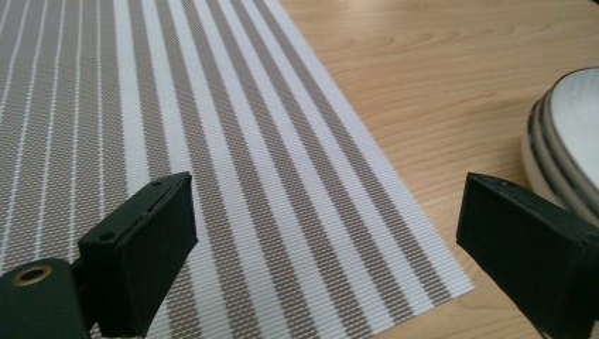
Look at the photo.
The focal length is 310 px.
**Question:** Guess how far point (358, 64) is from the lens. (in cm) A rough figure will do. Tell me briefly.
**Answer:** The range from the camera to point (358, 64) is 26 cm.

**Question:** Can you tell if point (264, 105) is more than 10 cm away from the camera?
**Answer:** Yes

**Question:** From this vantage point, how far off is point (375, 216), in cm? A rough figure will do. Answer in a sentence.
**Answer:** In this image, the depth of point (375, 216) is roughly 17 cm.

**Question:** Between point (115, 156) and point (406, 61), which is nearer the lens? Answer in a sentence.
**Answer:** From the camera's viewpoint, the closer of point (406, 61) and point (115, 156) is point (115, 156).

**Question:** Depth reading at point (141, 23), in cm? A rough figure will do. Answer in a sentence.
**Answer:** Relative to the camera, point (141, 23) sits at a depth of 25 cm.

**Question:** What distance is point (284, 189) from the camera at, in cm? A rough figure will do. Answer in a sentence.
**Answer:** From the look of it, point (284, 189) is 17 cm from the camera.

